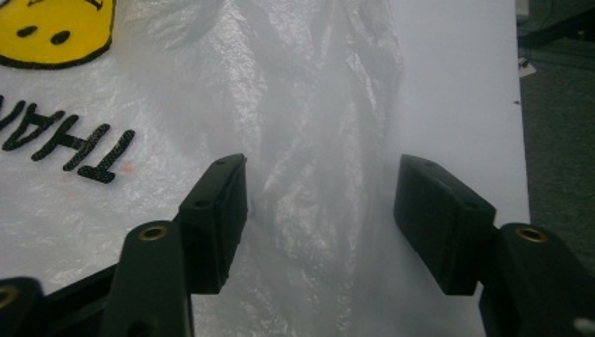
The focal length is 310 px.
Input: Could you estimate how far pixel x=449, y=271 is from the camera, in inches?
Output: 3.0 inches
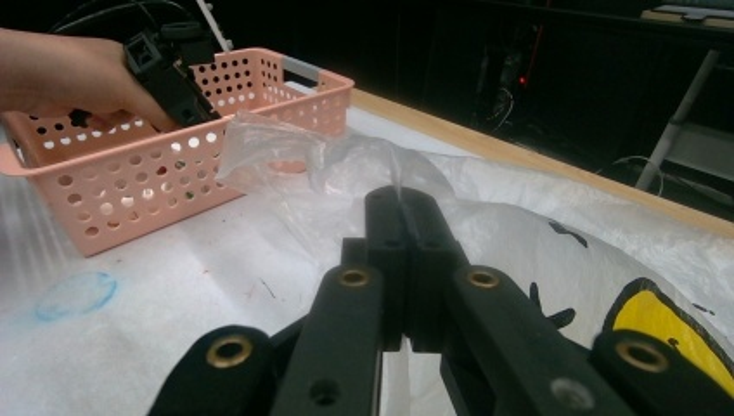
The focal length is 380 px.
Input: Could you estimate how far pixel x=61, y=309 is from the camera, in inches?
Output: 10.0 inches
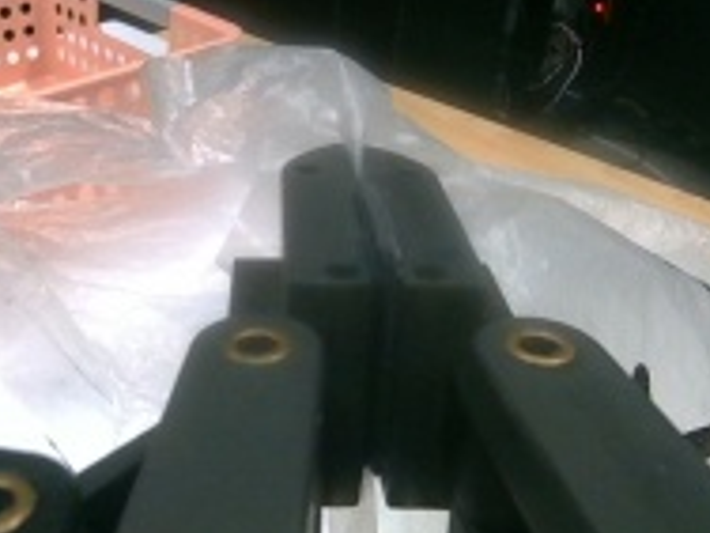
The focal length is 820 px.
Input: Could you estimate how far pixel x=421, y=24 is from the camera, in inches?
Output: 63.2 inches
